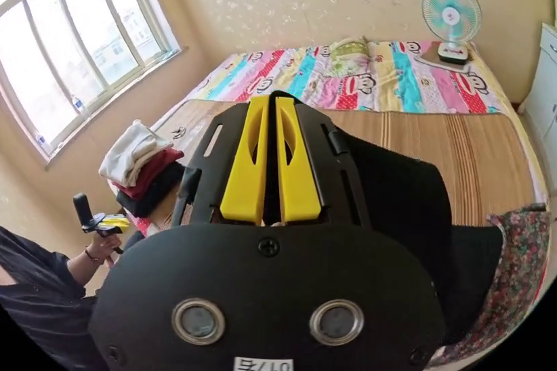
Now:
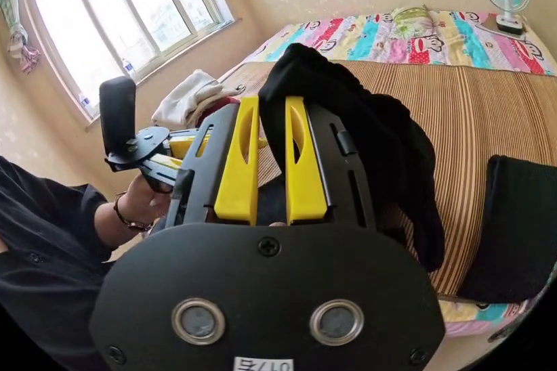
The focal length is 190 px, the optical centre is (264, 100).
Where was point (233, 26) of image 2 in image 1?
[180, 56]
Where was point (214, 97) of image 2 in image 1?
[150, 153]
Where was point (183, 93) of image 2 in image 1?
[124, 147]
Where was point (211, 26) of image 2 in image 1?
[159, 55]
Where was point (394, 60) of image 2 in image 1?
[323, 104]
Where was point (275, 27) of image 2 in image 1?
[221, 55]
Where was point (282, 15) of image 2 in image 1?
[229, 44]
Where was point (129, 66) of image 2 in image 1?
[79, 102]
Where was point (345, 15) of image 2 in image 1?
[287, 47]
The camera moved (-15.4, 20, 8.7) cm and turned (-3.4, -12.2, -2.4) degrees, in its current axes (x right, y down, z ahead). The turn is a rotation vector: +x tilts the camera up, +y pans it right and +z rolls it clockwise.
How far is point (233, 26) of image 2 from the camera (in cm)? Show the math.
Same point in image 1: (180, 56)
Lens distortion: too large to triangulate
Depth by eye: about 229.3 cm
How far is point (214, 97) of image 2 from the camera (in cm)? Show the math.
Same point in image 1: (150, 153)
Lens distortion: too large to triangulate
Depth by eye: about 82.6 cm
